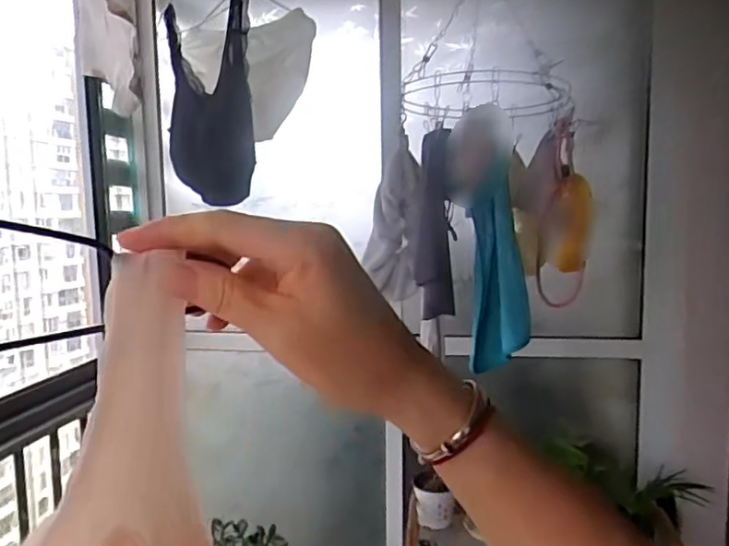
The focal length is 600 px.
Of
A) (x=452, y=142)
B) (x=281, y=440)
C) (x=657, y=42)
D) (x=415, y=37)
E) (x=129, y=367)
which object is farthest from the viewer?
(x=281, y=440)

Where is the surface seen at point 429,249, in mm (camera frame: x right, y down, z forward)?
(110, -40, 1008)

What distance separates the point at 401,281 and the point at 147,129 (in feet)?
3.110

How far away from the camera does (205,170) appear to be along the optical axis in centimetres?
105.3

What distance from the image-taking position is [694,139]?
131.0 cm

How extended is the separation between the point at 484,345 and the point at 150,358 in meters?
0.796

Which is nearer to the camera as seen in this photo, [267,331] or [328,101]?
[267,331]

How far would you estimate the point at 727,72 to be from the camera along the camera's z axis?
1208mm

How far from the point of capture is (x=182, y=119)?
42.19 inches

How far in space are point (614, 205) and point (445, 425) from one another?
1395mm

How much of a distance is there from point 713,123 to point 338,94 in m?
0.869

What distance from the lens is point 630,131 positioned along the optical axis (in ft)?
4.693

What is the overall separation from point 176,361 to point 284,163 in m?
1.337

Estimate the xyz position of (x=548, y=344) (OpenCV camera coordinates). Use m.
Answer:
(0.549, 0.213, 1.779)

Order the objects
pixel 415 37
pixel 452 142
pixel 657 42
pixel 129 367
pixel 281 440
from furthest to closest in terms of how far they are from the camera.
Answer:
pixel 281 440, pixel 415 37, pixel 657 42, pixel 452 142, pixel 129 367

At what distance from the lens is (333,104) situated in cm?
154.7

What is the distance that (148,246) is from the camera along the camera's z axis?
269 mm

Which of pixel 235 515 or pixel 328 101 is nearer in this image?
pixel 328 101

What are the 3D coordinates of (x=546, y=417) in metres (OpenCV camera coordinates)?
(0.456, 0.361, 1.491)

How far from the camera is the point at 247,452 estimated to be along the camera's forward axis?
5.931 feet

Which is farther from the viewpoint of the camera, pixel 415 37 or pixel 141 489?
pixel 415 37

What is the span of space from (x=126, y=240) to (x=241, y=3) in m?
0.773

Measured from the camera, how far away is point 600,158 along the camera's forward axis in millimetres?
1495
